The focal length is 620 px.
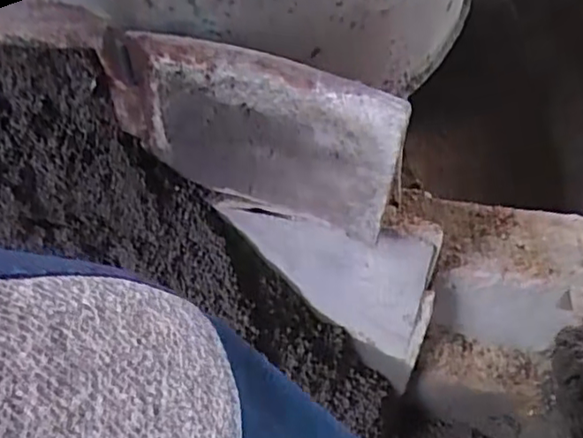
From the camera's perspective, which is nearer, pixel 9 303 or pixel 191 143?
pixel 9 303

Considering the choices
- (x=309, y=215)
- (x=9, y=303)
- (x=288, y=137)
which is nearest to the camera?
(x=9, y=303)

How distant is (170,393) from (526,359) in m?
1.178

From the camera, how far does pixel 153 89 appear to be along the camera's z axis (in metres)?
0.866

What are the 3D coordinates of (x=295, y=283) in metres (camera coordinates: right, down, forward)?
(0.007, 0.115, 1.112)

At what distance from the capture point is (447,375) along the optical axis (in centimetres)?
124.5

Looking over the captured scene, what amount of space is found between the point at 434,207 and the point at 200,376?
103.5 cm

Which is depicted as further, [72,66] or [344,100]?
[72,66]

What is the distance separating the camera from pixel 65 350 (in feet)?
0.604

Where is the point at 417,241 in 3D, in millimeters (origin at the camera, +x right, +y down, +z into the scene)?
(203, 36, 1000)

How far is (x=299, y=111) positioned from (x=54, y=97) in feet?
1.242

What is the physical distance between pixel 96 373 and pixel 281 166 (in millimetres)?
738

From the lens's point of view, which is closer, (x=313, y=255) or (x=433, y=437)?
(x=313, y=255)

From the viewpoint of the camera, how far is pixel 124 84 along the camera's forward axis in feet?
2.860

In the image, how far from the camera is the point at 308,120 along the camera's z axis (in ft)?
2.669

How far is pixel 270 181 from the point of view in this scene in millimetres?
950

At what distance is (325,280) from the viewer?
110.3 centimetres

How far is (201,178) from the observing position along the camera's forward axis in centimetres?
97.8

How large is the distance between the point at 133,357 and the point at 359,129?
2.070ft

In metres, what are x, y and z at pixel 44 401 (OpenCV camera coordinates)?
(-0.070, 0.051, 0.175)

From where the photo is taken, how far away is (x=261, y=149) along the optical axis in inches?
35.31

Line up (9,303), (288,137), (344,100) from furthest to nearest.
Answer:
1. (288,137)
2. (344,100)
3. (9,303)

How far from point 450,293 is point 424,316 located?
0.306ft
